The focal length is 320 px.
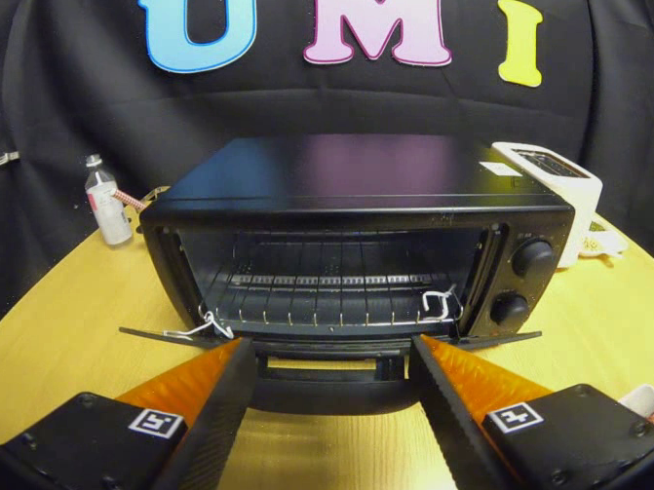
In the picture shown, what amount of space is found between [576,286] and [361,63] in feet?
2.22

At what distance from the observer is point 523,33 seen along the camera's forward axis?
21.97 inches

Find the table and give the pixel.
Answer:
(64, 339)

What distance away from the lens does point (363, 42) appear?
1.939ft

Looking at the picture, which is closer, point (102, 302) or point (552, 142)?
point (102, 302)

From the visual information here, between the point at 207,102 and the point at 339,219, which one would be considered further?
the point at 207,102

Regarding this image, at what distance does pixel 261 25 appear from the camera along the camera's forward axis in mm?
555

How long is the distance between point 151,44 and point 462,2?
0.80m

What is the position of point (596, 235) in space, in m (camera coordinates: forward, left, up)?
(0.425, -0.488, 0.004)

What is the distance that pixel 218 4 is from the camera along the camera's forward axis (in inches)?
19.94

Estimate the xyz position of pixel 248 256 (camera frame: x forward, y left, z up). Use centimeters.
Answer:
(35.7, 9.0, -1.6)

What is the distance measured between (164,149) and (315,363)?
0.70 metres

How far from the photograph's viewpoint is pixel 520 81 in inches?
25.28

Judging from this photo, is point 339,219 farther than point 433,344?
Yes

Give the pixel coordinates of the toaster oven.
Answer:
(357, 242)

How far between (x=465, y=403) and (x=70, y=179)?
0.95 m

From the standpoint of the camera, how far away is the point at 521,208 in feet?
0.63

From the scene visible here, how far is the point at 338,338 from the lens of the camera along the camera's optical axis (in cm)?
28.1

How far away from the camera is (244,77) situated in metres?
0.63
